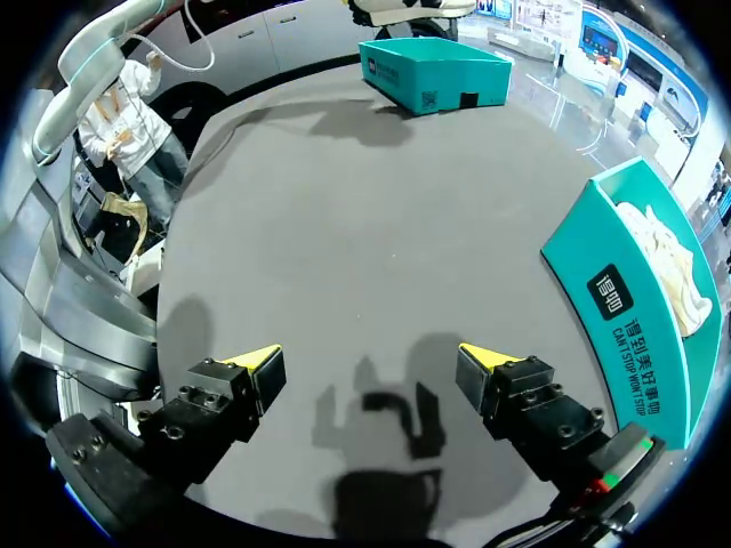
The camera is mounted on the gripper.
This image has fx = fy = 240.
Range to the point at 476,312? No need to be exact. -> 26 centimetres.
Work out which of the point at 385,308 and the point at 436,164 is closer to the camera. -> Closer: the point at 385,308
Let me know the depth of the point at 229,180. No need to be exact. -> The depth is 44 centimetres.
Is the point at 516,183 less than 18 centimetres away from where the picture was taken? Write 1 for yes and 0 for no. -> 0
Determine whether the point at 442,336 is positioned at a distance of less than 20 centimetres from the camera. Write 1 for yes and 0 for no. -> 0
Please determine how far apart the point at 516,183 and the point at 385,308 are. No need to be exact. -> ~31 centimetres
